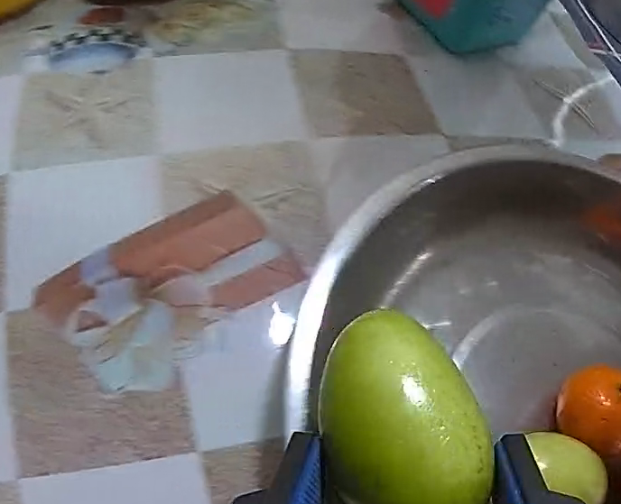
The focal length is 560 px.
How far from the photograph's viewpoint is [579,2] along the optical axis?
14.74 inches

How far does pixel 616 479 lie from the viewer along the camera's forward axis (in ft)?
0.609

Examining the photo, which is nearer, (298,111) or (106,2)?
(298,111)

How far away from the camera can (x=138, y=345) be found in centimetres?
19.1

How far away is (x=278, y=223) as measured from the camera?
0.223m

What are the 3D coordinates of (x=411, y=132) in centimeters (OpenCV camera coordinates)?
(4.7, -5.8, 26.0)

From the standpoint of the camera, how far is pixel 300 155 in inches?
9.48

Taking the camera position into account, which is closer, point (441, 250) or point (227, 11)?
point (441, 250)

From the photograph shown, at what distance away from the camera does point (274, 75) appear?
10.35 inches

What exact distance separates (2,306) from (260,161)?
0.122 meters

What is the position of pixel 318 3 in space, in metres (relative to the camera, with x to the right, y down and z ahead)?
(0.000, -0.144, 0.300)

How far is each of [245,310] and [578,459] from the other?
128 mm

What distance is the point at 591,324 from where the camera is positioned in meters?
0.226

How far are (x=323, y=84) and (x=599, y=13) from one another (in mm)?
260

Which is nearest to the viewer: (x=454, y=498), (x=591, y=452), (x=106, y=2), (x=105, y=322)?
(x=454, y=498)

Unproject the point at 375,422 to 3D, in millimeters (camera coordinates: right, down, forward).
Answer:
(12, 34, 105)

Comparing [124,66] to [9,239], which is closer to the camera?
[9,239]

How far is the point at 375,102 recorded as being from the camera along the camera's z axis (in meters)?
0.266

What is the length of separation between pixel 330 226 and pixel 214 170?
5.5cm

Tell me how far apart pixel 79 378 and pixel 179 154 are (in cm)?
10.1

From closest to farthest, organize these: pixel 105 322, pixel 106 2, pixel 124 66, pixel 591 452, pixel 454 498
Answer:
pixel 454 498
pixel 591 452
pixel 105 322
pixel 124 66
pixel 106 2

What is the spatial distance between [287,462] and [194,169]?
0.495 feet

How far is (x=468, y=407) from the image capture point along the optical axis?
0.110 metres
